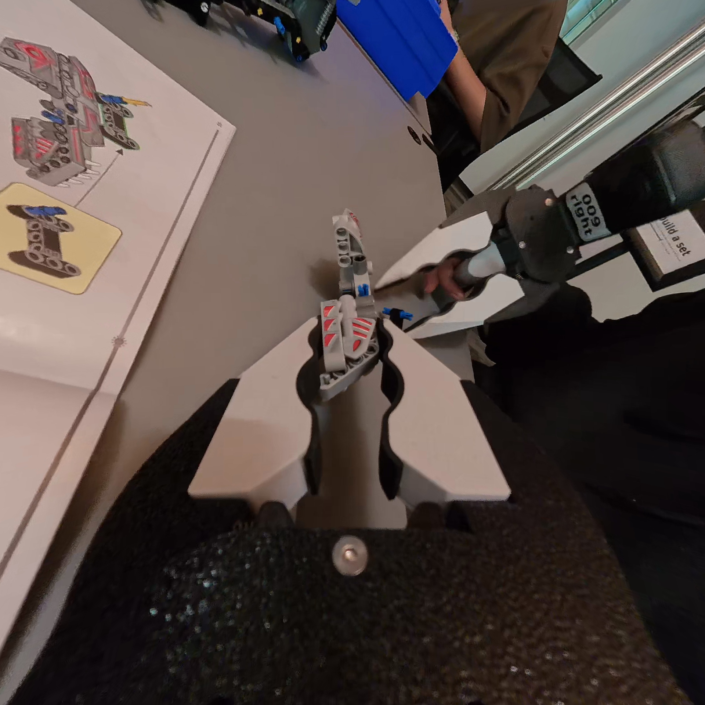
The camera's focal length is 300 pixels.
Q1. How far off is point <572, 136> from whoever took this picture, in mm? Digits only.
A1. 3023

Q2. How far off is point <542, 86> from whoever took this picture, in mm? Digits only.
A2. 970

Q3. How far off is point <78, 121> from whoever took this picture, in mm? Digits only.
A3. 131

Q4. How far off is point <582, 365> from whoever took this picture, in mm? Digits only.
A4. 272

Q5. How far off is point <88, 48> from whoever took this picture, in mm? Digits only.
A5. 148

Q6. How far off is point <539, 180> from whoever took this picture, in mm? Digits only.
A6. 3214

